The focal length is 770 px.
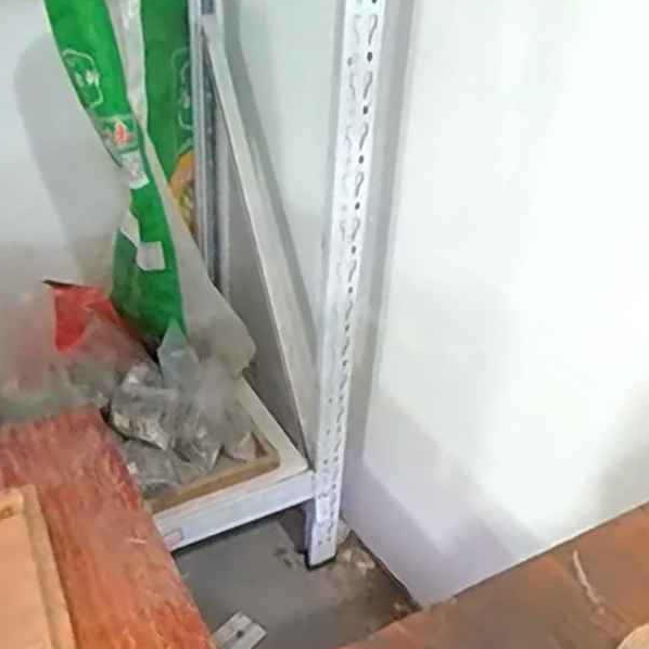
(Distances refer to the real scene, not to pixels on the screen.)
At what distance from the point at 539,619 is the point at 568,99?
1.859 feet

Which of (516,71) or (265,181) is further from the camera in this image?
(265,181)

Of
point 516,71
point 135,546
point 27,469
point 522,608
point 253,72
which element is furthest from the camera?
point 253,72

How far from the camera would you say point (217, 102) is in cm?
127.3

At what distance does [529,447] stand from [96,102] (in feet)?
2.316

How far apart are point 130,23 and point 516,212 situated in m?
0.636

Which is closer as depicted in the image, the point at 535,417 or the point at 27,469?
the point at 27,469

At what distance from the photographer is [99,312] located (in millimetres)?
1288

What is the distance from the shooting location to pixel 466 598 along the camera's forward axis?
1.229 feet

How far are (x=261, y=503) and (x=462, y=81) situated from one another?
2.145ft

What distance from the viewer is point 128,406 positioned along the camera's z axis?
3.757 ft

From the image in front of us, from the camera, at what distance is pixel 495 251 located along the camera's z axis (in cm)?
91.2

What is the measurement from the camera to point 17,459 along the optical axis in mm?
761

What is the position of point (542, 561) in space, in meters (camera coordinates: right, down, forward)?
(0.111, 0.121, 0.393)

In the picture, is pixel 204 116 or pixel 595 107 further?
pixel 204 116

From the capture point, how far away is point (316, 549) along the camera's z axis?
126.2 centimetres

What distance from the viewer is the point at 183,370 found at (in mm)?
1099

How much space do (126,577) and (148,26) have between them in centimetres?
85.0

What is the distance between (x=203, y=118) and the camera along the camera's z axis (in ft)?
4.306

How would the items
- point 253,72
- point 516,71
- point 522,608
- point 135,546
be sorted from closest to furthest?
point 522,608, point 135,546, point 516,71, point 253,72

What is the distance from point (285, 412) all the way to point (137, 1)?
2.743 feet

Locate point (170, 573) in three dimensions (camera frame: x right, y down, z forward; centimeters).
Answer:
(-13.1, 21.2, 64.6)

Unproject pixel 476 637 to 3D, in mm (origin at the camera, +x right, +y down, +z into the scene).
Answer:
(70, 145, 356)
